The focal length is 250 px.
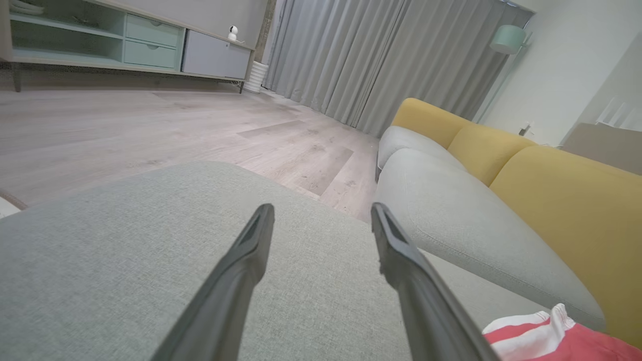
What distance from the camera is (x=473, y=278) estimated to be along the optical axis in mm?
390

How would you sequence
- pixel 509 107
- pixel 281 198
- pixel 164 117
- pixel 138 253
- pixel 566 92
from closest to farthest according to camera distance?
pixel 138 253
pixel 281 198
pixel 164 117
pixel 566 92
pixel 509 107

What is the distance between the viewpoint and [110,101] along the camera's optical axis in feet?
4.461

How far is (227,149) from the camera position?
1371 mm

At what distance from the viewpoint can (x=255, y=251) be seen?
8.2 cm

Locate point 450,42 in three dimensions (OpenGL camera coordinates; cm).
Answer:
(162.4, 186.2, -300.4)

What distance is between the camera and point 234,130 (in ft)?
5.483

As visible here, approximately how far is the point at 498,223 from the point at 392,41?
3211 mm

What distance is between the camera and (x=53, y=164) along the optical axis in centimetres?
78.5

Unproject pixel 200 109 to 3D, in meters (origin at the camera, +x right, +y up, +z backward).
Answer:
(-0.889, 0.607, -1.803)

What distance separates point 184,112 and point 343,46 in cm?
253.3

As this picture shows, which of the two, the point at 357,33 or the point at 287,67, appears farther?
the point at 287,67

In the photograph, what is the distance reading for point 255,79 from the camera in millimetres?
2995

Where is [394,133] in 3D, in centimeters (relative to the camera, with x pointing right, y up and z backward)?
(63.9, 50.6, -212.9)

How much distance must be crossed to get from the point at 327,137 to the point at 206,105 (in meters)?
1.121

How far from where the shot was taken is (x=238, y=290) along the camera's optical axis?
0.071 meters

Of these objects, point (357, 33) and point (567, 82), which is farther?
point (357, 33)

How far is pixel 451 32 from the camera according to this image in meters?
2.970

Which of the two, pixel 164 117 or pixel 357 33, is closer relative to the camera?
pixel 164 117

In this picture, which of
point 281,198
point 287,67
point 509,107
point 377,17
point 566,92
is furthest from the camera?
point 287,67

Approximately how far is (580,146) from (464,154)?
0.751 m

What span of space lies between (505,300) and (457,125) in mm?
2547

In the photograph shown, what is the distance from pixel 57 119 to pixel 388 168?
1536 millimetres
